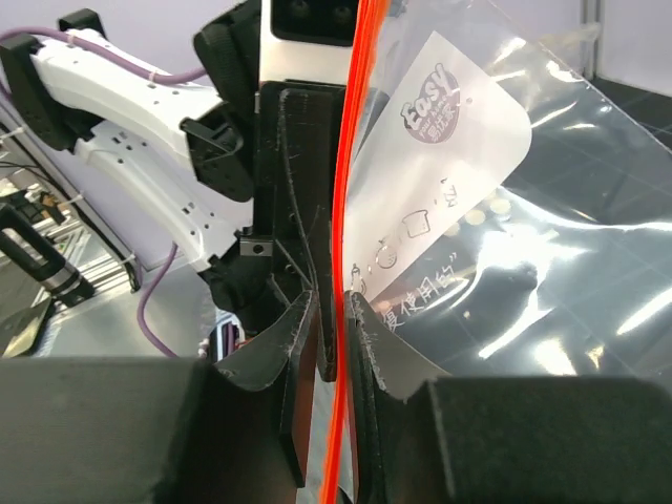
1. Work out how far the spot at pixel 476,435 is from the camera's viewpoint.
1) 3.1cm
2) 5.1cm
1)
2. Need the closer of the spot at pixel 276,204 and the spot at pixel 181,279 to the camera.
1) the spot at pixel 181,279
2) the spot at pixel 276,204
2)
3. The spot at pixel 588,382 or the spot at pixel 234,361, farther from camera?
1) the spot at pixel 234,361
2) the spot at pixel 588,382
1)
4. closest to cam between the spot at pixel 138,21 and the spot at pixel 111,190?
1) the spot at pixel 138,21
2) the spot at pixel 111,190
1)
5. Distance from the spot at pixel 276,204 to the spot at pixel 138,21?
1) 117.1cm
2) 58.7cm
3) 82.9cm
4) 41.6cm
2)
